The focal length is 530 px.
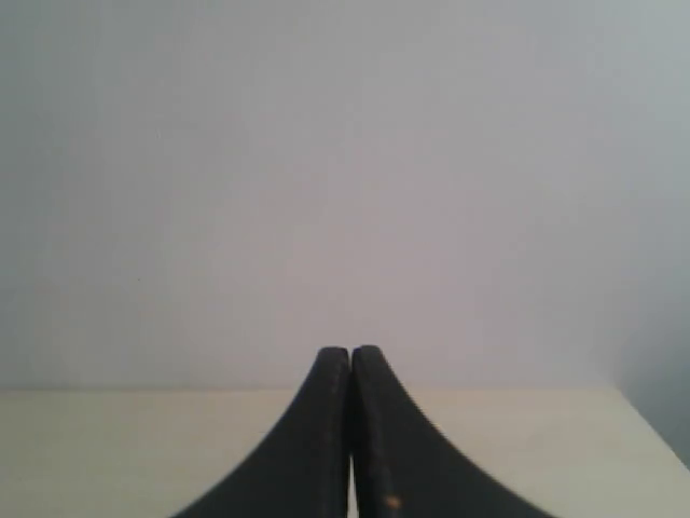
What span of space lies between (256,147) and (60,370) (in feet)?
1.330

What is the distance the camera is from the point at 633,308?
2.231ft

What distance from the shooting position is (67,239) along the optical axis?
629mm

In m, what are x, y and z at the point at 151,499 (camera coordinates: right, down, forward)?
(-0.194, 0.263, 0.541)

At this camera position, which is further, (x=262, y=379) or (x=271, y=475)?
(x=262, y=379)

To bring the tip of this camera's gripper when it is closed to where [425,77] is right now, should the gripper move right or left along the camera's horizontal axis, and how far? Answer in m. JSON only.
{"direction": "right", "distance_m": 0.085}

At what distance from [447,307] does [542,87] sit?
0.919ft

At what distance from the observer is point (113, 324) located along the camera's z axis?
67.9 cm

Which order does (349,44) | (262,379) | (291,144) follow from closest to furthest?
(349,44) → (291,144) → (262,379)

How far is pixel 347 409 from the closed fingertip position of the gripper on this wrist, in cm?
2.2

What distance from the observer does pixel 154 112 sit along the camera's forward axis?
0.571 metres

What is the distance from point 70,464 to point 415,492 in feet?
2.086

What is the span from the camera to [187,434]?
63.2 centimetres

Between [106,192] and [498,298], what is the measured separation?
1.594 ft

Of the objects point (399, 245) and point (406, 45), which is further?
point (399, 245)

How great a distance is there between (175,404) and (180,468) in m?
0.118

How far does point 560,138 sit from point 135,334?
565 mm

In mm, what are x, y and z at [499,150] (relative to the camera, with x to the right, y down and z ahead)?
(174, -97, 594)

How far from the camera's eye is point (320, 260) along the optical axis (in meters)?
0.645

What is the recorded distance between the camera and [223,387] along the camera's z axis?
718 mm

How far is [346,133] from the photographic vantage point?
1.913ft

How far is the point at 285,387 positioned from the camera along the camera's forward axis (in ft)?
2.370

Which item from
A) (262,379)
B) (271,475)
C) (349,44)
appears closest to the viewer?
(271,475)

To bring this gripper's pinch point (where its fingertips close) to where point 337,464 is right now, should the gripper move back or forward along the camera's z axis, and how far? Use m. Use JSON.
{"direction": "back", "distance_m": 0.046}

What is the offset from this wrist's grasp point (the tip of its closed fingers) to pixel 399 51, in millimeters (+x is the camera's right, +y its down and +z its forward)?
(56, -226, 431)

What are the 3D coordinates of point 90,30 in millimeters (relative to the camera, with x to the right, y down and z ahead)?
(-254, -208, 538)

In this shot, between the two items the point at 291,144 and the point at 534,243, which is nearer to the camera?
the point at 291,144
